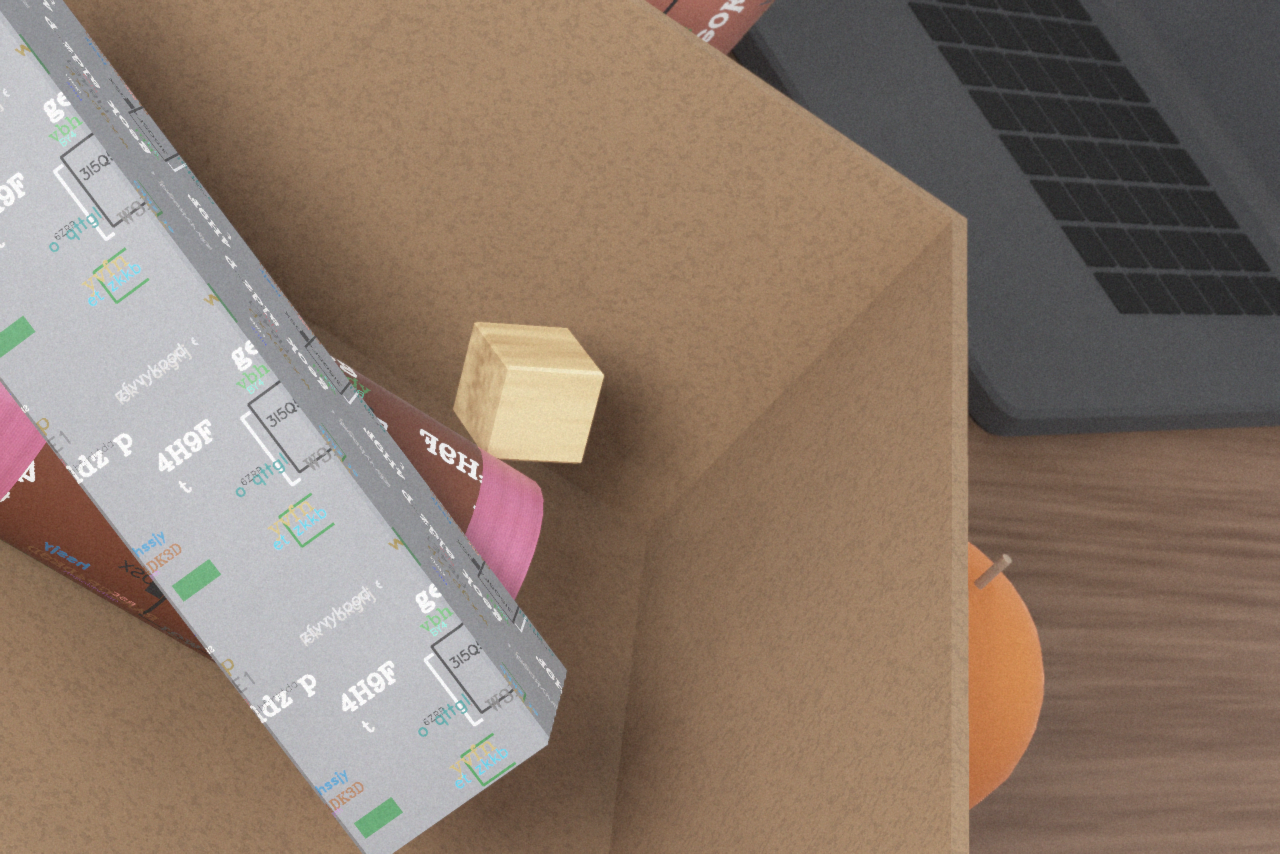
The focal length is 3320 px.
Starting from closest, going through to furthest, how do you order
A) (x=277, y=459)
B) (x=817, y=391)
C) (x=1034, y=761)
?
(x=277, y=459), (x=817, y=391), (x=1034, y=761)

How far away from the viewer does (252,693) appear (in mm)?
586

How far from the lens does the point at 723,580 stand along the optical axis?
74.9 centimetres

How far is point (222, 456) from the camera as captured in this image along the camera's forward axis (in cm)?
57.9

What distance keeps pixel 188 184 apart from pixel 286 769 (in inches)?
5.20

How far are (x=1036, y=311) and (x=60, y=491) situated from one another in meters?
0.43

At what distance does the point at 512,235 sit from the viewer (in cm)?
76.0

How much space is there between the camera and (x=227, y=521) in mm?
581

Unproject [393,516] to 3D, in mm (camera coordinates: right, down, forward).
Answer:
(-44, 16, 588)

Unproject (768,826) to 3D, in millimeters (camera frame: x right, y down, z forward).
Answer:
(26, 79, 659)

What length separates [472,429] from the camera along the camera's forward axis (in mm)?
699

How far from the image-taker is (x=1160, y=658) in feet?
3.05

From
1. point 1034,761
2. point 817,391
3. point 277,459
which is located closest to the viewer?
point 277,459

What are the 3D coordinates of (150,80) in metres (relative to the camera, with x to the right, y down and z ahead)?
(-0.110, -0.078, 0.742)

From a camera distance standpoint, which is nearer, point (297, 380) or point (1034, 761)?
point (297, 380)

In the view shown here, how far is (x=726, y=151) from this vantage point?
0.74m

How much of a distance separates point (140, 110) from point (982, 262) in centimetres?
42.6

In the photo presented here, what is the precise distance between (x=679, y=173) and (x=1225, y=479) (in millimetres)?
337

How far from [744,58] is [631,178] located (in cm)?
26.1

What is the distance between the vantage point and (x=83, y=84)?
1.926 feet

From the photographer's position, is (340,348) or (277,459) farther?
(340,348)

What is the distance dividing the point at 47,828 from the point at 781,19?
0.47 meters
